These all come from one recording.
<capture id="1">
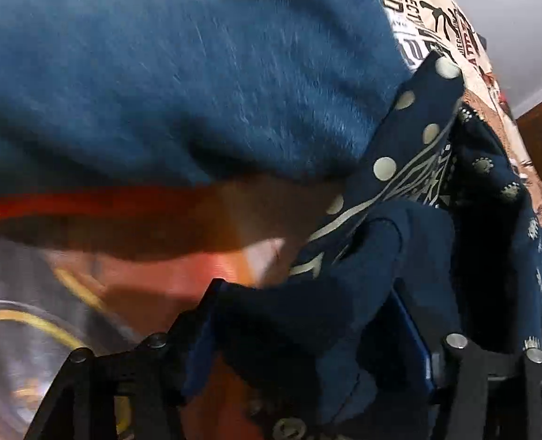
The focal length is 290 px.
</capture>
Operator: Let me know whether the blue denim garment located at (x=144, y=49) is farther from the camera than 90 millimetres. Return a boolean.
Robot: False
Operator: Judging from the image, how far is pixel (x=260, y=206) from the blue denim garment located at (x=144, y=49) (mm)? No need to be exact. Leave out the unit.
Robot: 107
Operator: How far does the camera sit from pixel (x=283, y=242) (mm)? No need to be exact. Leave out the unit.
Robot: 152
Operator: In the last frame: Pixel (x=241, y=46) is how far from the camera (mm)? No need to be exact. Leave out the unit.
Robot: 73
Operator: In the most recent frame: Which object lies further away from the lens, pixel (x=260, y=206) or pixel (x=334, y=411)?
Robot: pixel (x=260, y=206)
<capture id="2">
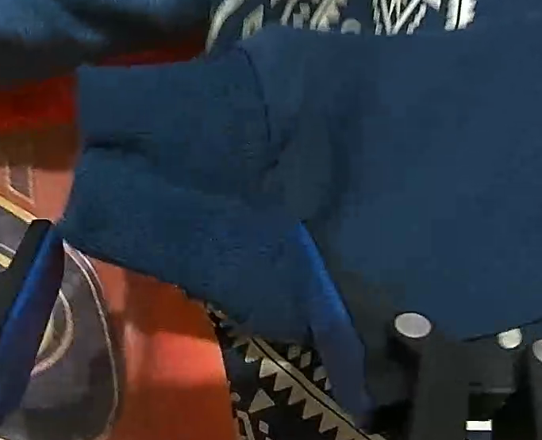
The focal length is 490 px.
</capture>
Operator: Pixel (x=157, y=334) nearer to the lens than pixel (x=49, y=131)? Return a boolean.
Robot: True
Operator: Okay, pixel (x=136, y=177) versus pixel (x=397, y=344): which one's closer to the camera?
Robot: pixel (x=397, y=344)
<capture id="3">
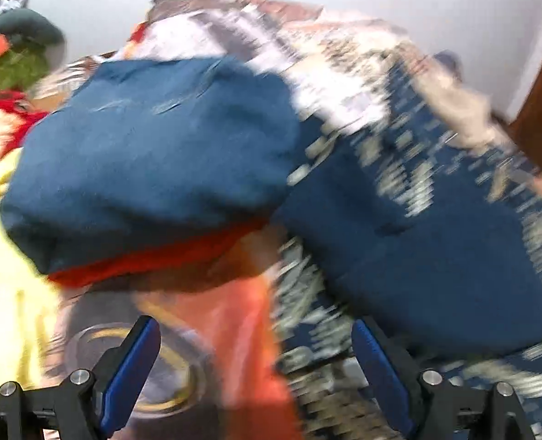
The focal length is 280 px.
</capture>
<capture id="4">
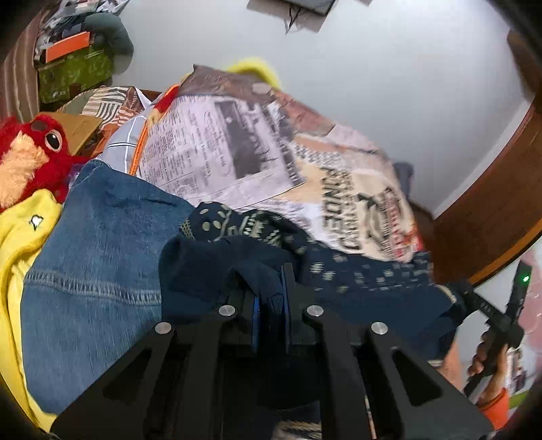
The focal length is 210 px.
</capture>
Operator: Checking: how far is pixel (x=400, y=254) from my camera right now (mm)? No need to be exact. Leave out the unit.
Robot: 414
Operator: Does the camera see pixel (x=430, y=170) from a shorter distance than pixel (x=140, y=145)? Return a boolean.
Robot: False
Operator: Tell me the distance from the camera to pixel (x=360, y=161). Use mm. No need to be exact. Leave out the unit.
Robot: 472
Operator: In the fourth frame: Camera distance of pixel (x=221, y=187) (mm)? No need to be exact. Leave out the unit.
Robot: 342
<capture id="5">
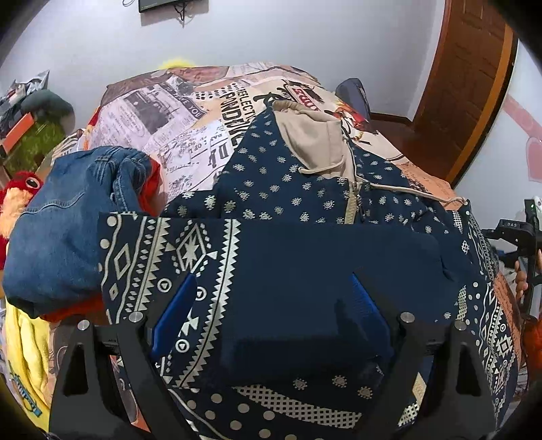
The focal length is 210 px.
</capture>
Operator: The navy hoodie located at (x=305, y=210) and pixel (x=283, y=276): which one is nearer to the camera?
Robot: pixel (x=283, y=276)
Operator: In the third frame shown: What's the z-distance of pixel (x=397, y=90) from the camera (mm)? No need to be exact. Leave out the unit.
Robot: 302
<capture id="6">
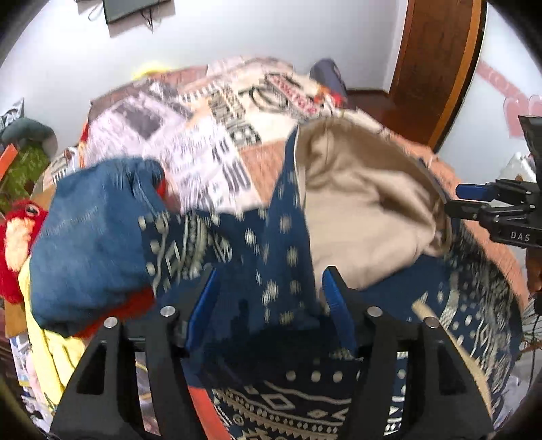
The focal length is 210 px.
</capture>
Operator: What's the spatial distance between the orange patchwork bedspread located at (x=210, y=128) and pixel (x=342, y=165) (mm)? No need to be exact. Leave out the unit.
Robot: 260
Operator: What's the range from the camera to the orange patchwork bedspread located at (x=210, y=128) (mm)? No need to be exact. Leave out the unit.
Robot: 350
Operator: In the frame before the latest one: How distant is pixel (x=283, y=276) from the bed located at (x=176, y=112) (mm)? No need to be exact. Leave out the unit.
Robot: 466
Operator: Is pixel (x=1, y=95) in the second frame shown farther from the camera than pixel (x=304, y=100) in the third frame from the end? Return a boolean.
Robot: False
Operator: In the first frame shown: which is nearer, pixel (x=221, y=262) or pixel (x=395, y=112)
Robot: pixel (x=395, y=112)
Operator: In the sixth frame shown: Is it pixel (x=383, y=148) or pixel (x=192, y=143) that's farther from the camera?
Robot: pixel (x=192, y=143)
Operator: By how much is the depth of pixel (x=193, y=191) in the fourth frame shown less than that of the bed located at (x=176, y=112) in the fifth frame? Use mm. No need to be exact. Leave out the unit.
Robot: 100
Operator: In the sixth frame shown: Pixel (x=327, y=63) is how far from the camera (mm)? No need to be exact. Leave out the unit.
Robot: 1179
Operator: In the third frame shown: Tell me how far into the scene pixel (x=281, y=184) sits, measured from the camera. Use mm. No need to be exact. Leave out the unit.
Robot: 173
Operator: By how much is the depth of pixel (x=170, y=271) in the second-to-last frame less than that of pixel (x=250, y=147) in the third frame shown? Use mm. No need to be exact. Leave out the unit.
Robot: 29
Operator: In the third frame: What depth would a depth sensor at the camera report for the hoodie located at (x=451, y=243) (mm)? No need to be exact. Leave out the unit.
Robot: 191
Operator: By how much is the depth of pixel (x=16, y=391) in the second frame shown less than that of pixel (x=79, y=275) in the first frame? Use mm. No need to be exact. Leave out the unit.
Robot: 49
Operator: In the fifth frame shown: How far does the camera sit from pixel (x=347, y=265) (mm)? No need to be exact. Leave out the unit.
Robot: 180
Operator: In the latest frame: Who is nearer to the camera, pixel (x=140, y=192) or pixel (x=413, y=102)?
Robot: pixel (x=140, y=192)
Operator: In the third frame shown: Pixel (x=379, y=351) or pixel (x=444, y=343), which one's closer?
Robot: pixel (x=379, y=351)
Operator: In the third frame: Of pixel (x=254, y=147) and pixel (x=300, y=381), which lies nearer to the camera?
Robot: pixel (x=300, y=381)
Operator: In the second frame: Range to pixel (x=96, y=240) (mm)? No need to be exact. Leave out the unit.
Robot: 124
